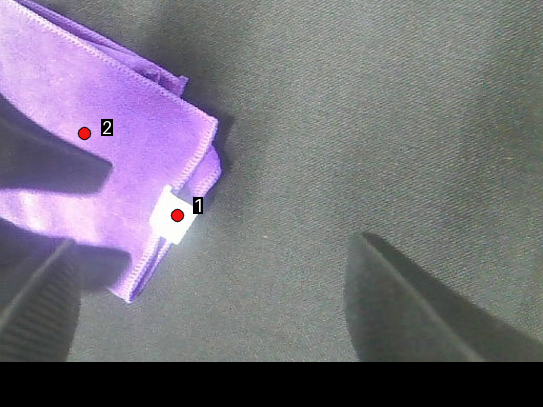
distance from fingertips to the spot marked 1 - 21.3 centimetres
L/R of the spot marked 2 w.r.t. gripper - left
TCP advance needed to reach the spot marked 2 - 21.9 centimetres
